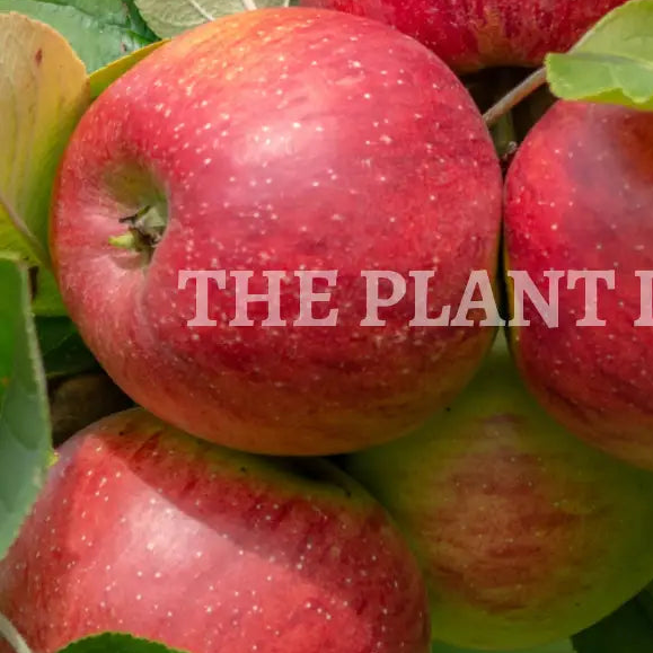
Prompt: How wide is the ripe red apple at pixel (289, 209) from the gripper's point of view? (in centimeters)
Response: 7.4 centimetres

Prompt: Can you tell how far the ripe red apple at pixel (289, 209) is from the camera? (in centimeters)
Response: 39.8 centimetres

